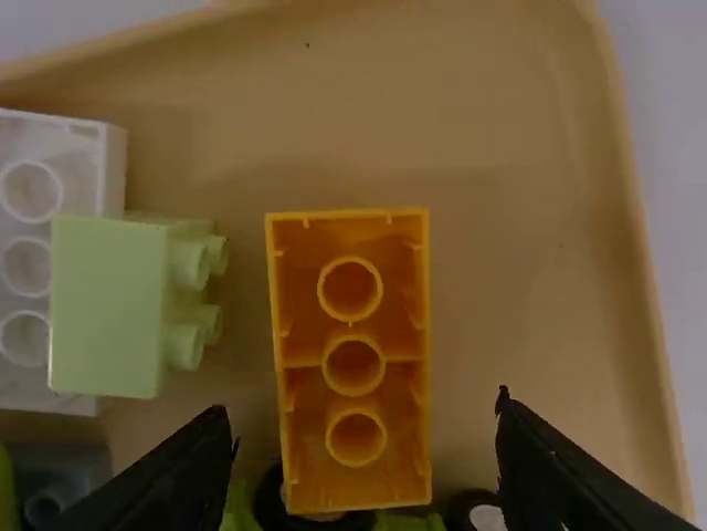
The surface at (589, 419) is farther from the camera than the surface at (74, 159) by thirty-one millimetres.
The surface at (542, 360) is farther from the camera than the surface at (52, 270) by forty millimetres.
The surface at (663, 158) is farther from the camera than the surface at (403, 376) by twenty millimetres.
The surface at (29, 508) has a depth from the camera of ninety-six millimetres.
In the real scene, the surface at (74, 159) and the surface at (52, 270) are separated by twenty-seven millimetres, point to point.
